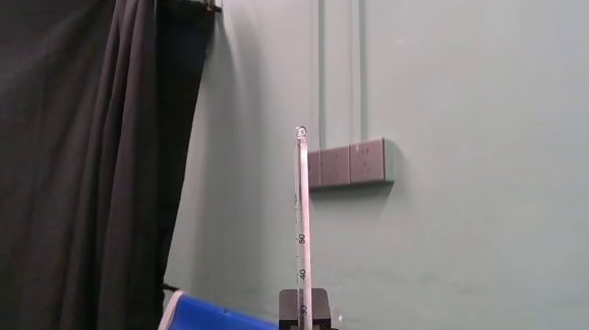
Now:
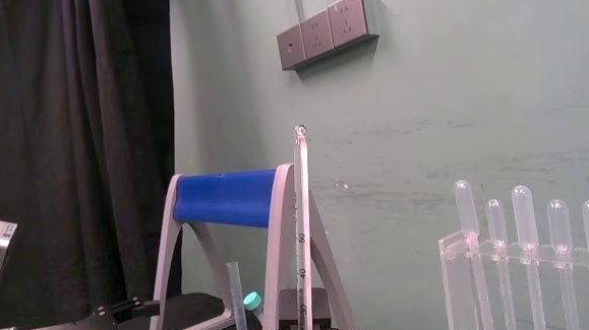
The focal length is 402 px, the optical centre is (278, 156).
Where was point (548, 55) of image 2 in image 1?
[556, 246]
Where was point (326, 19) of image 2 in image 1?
[346, 155]
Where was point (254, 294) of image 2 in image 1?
out of view
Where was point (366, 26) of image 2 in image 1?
[384, 172]
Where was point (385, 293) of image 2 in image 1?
out of view
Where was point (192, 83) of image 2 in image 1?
[204, 172]
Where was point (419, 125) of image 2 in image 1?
[423, 278]
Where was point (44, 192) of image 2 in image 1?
[33, 260]
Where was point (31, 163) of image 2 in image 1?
[28, 228]
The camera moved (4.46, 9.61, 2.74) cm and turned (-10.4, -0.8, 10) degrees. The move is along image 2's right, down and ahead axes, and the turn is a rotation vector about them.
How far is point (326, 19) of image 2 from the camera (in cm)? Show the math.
In image 1: (346, 155)
Lens distortion: small
Corrected for the turn = (346, 155) rotated by (10.4, 0.8, -10) degrees = (345, 69)
Disparity in y = 69 - 19 = 50 px
Pixels from centre = 69 - 156 = -87 px
Depth = (focal length * move down - pixels from centre * move ahead) / disparity = (402 * 9.61 - (-87) * 2.74) / 50 = (3863.22 - (-238.38)) / 50 = 4101.6 / 50 = 82.0 cm
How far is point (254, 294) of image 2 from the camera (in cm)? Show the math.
In image 1: out of view, so can't triangulate
Depth by eye: about 52.2 cm
